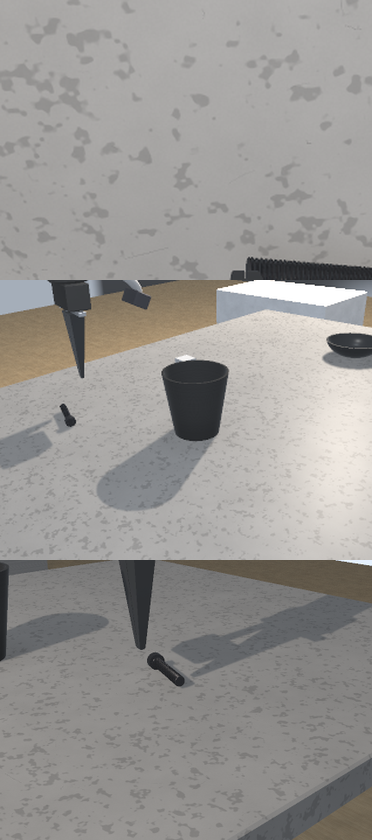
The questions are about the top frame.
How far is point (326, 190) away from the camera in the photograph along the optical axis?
178 millimetres

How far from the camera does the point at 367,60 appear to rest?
150mm

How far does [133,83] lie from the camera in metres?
0.16

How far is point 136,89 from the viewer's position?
0.521 ft

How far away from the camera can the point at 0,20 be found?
148 mm

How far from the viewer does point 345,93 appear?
15.6 cm

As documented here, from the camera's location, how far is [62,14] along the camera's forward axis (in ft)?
0.48

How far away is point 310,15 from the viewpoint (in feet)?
0.47

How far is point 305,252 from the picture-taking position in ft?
0.64
